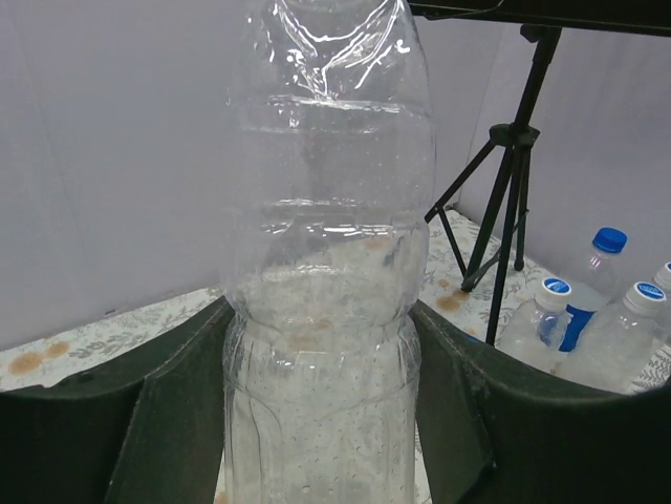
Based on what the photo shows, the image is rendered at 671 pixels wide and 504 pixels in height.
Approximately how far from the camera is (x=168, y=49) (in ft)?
1.67

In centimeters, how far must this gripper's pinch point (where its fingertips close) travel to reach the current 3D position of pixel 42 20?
49.3

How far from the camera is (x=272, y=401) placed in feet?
0.36

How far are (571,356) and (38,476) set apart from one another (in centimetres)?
59.0

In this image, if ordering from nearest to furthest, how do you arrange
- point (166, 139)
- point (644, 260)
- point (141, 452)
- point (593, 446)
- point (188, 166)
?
point (593, 446)
point (141, 452)
point (166, 139)
point (188, 166)
point (644, 260)

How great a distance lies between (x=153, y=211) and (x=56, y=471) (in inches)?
23.86

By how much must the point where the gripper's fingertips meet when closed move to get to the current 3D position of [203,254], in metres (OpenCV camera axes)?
(-0.207, -0.020, 0.546)

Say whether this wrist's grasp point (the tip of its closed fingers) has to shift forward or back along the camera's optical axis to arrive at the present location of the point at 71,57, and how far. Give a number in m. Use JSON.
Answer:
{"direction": "forward", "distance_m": 0.312}

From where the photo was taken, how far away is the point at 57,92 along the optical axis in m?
0.47

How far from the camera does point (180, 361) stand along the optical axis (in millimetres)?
89

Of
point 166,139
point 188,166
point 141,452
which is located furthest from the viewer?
point 188,166

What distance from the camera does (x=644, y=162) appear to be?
2.132 ft

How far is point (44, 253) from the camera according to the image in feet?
1.83

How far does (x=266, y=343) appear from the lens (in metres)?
0.11

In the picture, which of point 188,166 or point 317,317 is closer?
point 317,317

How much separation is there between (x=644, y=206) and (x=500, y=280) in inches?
12.27

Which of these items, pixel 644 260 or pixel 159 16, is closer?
pixel 159 16

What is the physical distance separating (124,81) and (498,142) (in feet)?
1.61

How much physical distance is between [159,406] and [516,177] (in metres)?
0.57

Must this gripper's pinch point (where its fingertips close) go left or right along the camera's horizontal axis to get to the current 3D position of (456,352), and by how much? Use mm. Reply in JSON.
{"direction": "right", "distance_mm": 31}

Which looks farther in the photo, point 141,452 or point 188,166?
point 188,166

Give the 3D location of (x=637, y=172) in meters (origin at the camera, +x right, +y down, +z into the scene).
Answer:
(0.506, -0.135, 0.661)

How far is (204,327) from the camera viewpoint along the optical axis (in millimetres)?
109

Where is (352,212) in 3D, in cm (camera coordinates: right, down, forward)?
(0.7, -1.2, 11.6)

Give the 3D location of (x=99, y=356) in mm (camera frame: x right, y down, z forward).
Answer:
(-328, 144, 586)

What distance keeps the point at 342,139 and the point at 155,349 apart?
73 millimetres

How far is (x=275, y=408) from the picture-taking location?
0.359 feet
